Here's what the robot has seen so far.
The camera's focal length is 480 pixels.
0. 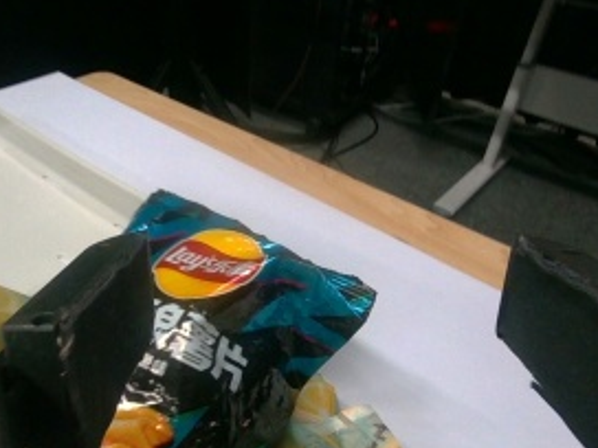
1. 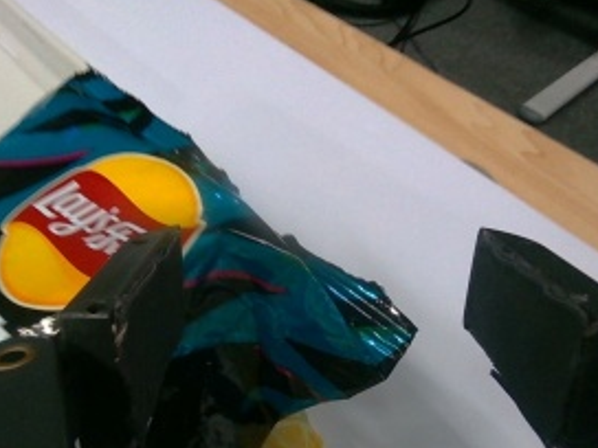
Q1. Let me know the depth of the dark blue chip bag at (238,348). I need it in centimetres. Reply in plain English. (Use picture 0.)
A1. I'd estimate 23.5 cm.

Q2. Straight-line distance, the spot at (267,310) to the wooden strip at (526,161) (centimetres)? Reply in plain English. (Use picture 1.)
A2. Close to 25.7 cm.

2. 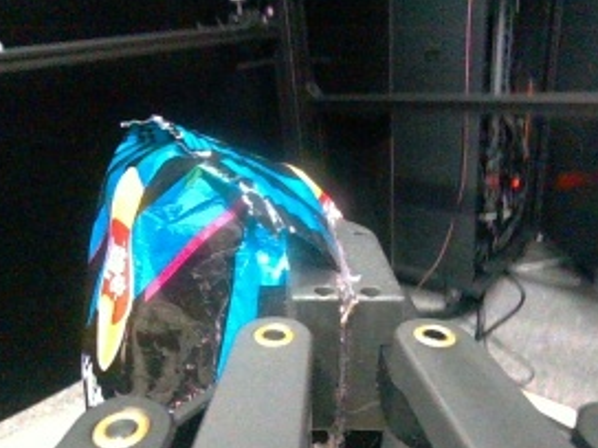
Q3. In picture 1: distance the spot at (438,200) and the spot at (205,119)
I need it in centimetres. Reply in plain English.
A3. Roughly 15.3 cm in a straight line.

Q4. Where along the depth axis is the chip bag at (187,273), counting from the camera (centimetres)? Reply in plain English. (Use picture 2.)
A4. I'd estimate 11.0 cm.

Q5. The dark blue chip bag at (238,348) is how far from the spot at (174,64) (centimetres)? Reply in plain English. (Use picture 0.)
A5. About 154.3 cm, straight-line.

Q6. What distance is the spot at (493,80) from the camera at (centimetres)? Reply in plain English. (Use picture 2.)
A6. It's about 185.9 cm away.

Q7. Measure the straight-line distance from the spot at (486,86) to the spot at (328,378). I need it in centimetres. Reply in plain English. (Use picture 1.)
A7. Around 139.4 cm.

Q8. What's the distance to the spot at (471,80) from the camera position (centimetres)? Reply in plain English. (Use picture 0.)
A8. I'd estimate 190.5 cm.

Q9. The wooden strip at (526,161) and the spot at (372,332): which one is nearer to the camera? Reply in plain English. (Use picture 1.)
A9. The closer one is the spot at (372,332).

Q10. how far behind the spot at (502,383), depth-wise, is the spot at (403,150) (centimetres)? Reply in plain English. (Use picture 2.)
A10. Around 135.3 cm, I think.

